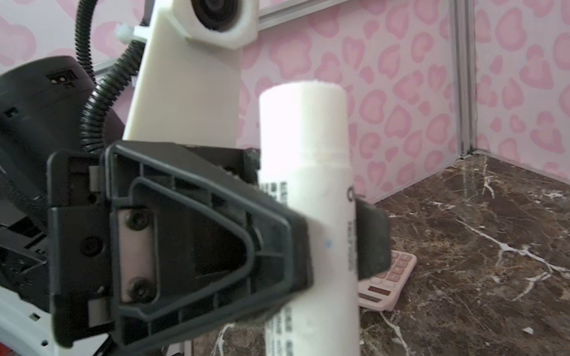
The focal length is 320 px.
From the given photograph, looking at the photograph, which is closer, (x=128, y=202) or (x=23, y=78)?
(x=128, y=202)

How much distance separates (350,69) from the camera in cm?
67.3

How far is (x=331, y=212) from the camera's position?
0.074m

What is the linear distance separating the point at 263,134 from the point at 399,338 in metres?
0.413

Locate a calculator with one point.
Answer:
[386, 278]

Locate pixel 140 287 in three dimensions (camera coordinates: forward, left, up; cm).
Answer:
(10.9, 4.7, -3.4)

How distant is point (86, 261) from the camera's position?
0.374 feet

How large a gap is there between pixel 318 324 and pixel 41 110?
0.579ft

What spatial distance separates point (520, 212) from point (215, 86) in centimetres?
58.0

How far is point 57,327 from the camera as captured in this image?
0.112 metres

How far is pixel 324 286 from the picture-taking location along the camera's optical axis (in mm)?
73

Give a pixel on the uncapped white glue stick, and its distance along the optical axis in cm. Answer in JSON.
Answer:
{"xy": [303, 130], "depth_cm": 7.6}

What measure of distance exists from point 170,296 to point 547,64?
711mm

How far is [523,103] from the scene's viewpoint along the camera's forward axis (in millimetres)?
614

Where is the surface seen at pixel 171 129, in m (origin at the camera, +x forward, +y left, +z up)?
(0.148, 0.049, 0.020)

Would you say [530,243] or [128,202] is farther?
[530,243]

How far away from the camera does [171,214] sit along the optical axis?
4.34 inches

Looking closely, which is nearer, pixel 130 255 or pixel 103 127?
pixel 130 255

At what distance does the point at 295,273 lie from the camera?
6.5 cm
